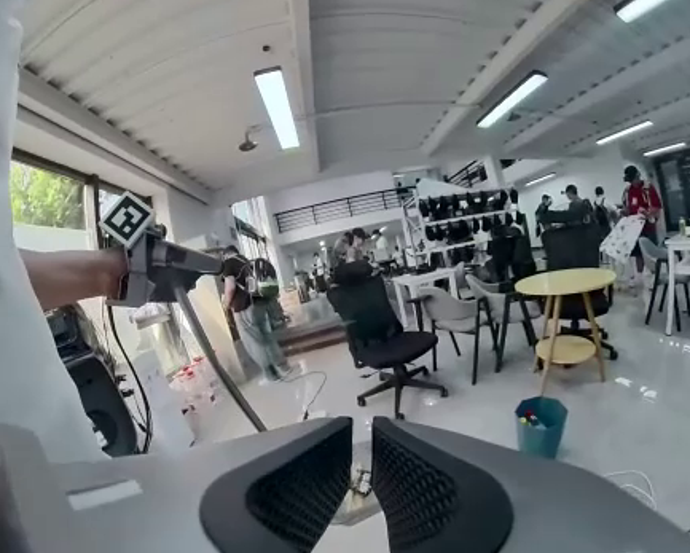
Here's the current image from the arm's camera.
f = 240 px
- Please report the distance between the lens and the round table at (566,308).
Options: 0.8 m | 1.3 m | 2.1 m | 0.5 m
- 1.3 m
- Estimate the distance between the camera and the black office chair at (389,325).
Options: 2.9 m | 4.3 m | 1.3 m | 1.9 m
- 1.9 m
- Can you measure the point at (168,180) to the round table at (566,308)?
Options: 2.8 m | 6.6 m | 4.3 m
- 4.3 m
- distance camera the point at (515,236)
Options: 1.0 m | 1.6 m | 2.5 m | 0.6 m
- 2.5 m
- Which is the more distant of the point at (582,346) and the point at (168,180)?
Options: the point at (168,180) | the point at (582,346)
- the point at (168,180)
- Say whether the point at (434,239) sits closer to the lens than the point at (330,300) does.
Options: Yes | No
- No
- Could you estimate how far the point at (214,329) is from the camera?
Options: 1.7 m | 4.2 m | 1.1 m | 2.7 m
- 2.7 m
